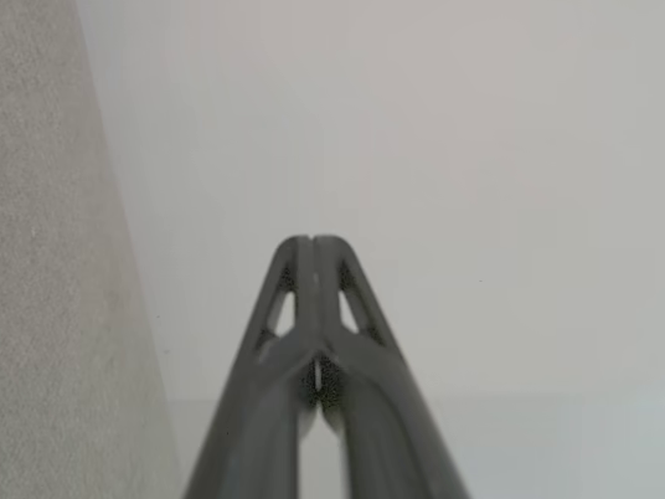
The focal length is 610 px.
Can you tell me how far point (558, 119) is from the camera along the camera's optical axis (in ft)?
1.69

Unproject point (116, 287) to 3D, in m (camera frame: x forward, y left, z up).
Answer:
(0.435, 0.151, -0.026)

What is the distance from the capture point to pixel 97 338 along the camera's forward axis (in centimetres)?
39.1

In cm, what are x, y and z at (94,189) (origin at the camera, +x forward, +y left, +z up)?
(38.9, 15.2, 3.9)

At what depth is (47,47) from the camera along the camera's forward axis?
12.41 inches

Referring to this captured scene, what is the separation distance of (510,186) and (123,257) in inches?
13.28

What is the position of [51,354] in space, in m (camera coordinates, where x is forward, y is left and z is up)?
(0.324, 0.145, -0.053)

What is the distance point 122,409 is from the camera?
1.461ft

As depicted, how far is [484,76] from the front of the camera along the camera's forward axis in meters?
0.49

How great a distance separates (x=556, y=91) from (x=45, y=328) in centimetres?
41.4

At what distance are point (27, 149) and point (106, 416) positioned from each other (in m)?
0.19

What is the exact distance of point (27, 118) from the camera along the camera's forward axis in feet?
0.96

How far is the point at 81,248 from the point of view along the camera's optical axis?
0.36 metres

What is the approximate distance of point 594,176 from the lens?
55.1cm

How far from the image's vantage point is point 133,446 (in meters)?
0.47

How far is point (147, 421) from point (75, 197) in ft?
0.81
